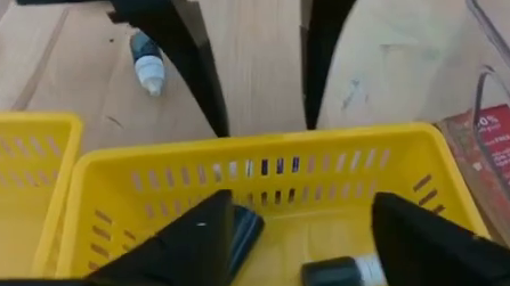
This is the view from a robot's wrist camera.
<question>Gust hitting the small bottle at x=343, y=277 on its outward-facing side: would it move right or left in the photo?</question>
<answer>left</answer>
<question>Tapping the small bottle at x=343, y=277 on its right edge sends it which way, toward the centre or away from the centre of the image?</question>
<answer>toward the centre</answer>
